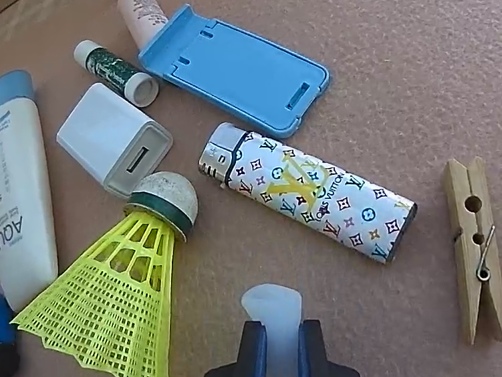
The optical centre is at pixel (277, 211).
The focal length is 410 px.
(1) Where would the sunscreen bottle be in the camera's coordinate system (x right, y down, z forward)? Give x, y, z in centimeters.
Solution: [-12.7, -1.7, 16.9]
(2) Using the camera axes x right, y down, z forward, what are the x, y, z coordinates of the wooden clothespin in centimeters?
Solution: [5.9, 0.6, 11.5]
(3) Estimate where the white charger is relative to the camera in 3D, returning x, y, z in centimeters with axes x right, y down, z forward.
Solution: [-6.8, -3.5, 15.6]
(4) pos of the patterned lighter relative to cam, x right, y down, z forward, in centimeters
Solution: [0.9, -0.8, 13.7]
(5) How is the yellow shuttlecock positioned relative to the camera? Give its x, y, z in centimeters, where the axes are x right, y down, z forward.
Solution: [-4.9, 2.0, 11.9]
